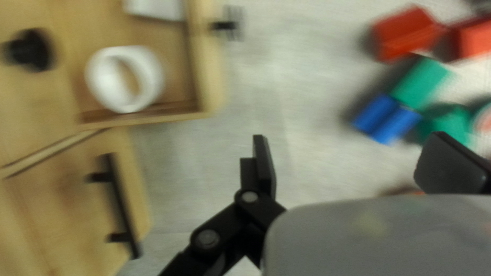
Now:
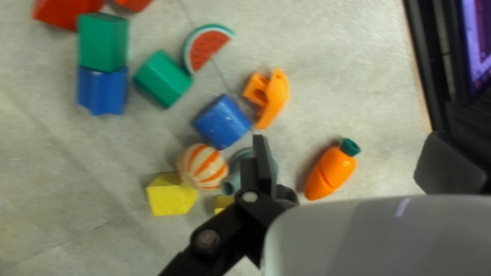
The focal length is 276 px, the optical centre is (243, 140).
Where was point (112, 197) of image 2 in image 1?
hidden
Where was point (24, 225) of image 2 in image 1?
[203, 201]
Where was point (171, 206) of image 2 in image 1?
hidden
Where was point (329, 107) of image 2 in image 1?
out of view
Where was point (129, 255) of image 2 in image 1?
hidden
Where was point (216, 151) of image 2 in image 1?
hidden
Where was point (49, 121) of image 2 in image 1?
[297, 123]
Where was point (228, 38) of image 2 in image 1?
out of view
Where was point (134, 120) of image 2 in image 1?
[376, 150]
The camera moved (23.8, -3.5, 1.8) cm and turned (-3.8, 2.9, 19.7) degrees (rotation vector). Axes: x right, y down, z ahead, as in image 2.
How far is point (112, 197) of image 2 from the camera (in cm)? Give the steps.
Same point in image 1: hidden, so can't triangulate
Estimated depth ≈ 33.8 cm
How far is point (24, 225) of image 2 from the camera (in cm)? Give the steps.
Same point in image 1: (203, 201)
Lens distortion: small
Without the rotation = (203, 201) rotated by (3.8, -2.9, -19.7) degrees = (209, 195)
Shift in x = 209 - 24 = 185 px
Pixels from centre = 209 - 243 = -34 px
Depth = (focal length × move right - pixels from centre × move ahead) / shift = (276 × 23.8 - (-34) × 1.8) / 185 = (6568.8 - (-61.2)) / 185 = 6630 / 185 = 35.8 cm
